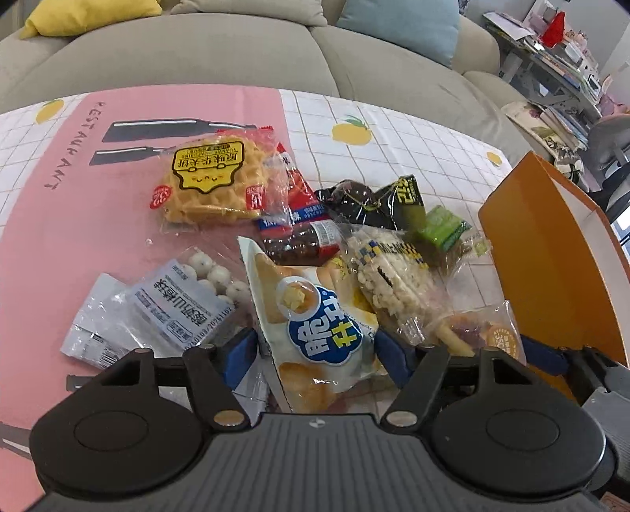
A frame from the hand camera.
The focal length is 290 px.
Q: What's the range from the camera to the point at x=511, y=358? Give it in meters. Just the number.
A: 0.08
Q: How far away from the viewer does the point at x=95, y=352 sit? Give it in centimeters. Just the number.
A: 13
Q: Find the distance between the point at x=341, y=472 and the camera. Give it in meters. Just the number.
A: 0.04
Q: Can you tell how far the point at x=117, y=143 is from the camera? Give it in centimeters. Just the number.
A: 23
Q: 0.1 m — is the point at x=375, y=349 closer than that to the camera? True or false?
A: false
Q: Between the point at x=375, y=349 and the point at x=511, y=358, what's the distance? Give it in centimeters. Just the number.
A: 7
